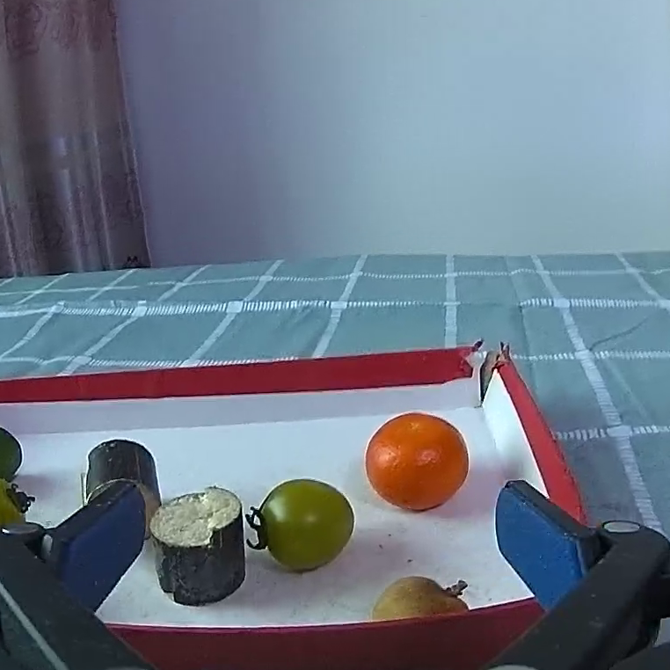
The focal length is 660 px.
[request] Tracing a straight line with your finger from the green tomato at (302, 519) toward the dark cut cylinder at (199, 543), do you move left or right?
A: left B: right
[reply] A
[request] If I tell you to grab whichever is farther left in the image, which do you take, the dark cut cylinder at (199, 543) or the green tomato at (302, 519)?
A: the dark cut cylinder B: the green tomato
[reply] A
